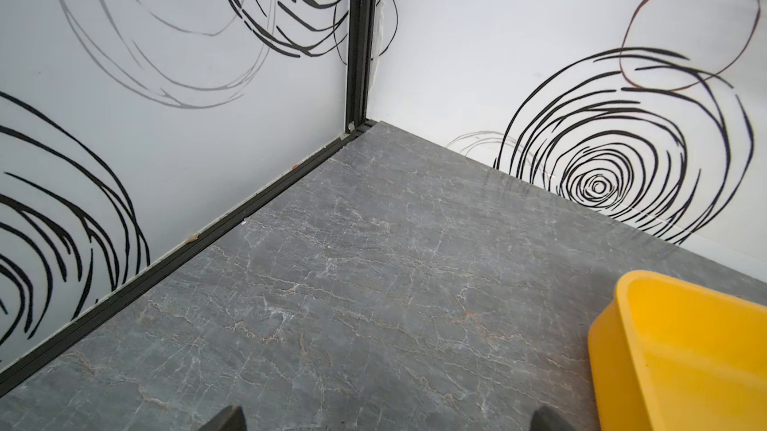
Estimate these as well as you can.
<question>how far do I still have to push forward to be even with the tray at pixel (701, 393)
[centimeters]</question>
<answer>Roughly 12.4 centimeters.</answer>
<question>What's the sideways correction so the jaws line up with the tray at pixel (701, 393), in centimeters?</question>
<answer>From here, 28.8 centimeters to the right.</answer>
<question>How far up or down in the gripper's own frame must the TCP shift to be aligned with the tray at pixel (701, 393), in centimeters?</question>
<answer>Go 14.6 centimeters down.</answer>
